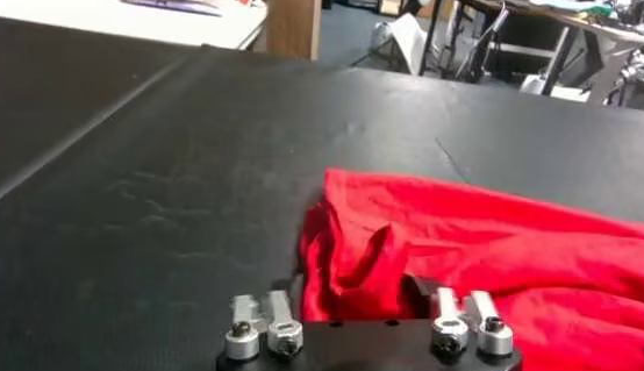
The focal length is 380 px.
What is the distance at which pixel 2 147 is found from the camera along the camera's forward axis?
1.036ft

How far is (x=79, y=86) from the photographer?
1.407ft

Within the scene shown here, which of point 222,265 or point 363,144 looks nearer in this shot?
point 222,265

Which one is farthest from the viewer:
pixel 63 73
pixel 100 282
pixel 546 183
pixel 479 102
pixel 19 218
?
pixel 479 102

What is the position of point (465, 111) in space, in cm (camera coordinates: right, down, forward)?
(19.2, -9.9, 50.3)

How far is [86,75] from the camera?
0.459 meters

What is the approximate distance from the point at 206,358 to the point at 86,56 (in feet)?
1.573

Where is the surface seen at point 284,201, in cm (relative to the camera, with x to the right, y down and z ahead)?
(-2.9, 1.3, 29.5)

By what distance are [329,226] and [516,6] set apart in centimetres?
210.0

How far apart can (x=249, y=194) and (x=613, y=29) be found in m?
1.712

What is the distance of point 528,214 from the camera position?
0.911 ft

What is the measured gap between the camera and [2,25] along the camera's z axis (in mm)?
572

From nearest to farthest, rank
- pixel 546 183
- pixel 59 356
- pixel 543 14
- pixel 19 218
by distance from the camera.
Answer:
pixel 59 356, pixel 19 218, pixel 546 183, pixel 543 14

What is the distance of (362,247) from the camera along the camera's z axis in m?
0.252

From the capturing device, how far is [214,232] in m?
0.258

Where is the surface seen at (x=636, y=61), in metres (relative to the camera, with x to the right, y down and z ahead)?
(1.504, -0.595, 1.746)

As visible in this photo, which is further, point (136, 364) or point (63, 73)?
point (63, 73)

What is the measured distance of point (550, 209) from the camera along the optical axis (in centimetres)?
28.0

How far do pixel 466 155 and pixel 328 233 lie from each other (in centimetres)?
21.4

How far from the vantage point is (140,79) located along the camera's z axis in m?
0.464

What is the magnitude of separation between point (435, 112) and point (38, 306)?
0.438m

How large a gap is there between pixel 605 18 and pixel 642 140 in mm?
1458

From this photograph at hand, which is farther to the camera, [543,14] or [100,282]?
[543,14]
